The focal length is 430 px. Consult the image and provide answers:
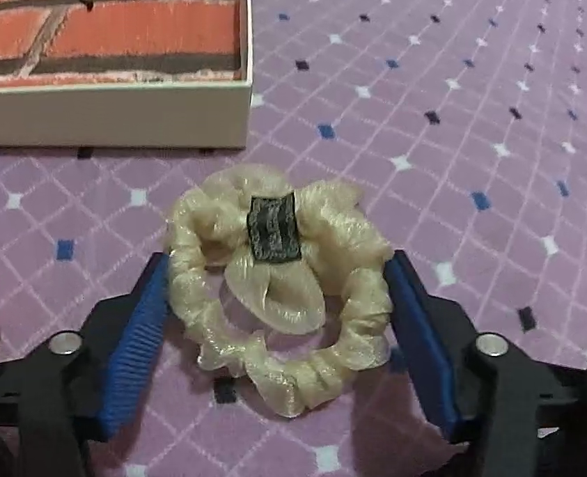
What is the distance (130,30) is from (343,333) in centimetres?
20.2

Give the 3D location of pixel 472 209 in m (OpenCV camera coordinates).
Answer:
(0.071, -0.009, 0.161)

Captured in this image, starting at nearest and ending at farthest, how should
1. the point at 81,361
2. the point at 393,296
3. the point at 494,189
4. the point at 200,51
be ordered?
the point at 81,361
the point at 393,296
the point at 494,189
the point at 200,51

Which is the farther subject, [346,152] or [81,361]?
[346,152]

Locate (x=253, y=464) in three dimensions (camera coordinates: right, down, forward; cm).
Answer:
(-1.0, 6.5, 10.9)

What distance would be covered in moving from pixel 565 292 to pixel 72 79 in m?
0.24

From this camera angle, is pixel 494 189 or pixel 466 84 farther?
pixel 466 84

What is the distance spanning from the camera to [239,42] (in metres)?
0.21

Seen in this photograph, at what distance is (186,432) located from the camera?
112 mm

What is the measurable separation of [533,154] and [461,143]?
41 mm

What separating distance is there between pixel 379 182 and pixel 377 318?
73mm

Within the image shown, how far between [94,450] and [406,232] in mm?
126

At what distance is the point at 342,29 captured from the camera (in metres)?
0.23

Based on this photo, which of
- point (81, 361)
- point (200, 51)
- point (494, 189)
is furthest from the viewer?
point (200, 51)

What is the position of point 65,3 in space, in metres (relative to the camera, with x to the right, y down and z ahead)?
(-0.151, -0.148, 0.222)

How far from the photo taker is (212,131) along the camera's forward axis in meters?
0.16

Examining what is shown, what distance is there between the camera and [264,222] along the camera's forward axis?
4.99 inches

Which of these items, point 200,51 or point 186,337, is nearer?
point 186,337

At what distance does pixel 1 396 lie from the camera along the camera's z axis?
0.213ft

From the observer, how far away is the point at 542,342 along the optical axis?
0.13 metres

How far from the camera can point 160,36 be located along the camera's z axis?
0.21 m

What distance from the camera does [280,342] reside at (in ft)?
0.42

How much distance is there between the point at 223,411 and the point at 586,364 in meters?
0.13
